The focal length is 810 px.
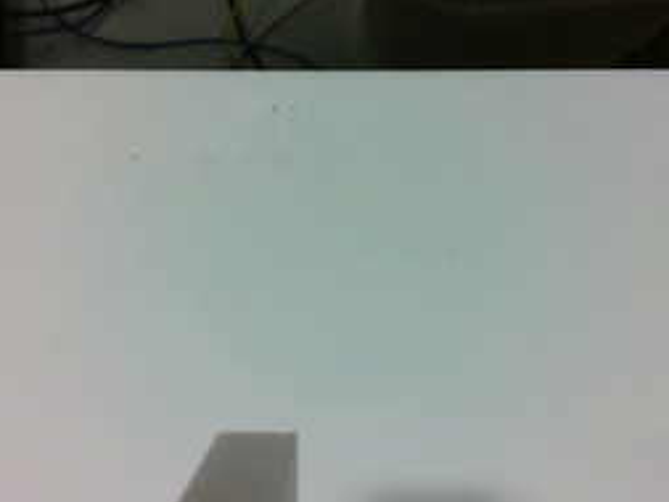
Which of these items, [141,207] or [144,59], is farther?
[144,59]

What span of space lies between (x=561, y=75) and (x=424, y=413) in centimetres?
14.2

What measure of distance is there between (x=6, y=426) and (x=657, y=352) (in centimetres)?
25.3

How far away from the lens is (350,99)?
0.32 meters

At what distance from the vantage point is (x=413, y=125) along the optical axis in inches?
12.43

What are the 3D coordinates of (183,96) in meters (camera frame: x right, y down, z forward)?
(-0.059, -0.060, 0.315)

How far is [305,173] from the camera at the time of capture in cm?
31.6

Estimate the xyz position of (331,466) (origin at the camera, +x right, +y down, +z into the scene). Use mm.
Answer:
(-1, 84, 317)

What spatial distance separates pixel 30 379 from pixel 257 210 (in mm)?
110

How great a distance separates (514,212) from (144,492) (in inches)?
7.11

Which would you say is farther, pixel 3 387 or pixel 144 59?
pixel 144 59

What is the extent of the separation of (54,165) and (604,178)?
21.3 cm

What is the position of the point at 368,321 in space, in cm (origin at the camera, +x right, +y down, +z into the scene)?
(1.3, 2.7, 31.6)

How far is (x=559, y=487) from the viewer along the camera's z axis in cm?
31.7

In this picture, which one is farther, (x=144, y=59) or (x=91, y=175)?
(x=144, y=59)

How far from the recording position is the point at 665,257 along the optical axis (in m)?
0.32

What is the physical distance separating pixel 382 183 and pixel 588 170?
0.08 meters

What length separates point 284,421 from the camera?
0.32 meters

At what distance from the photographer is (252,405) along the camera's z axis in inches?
12.47

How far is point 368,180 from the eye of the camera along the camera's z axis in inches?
12.43

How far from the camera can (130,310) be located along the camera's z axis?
1.038 ft
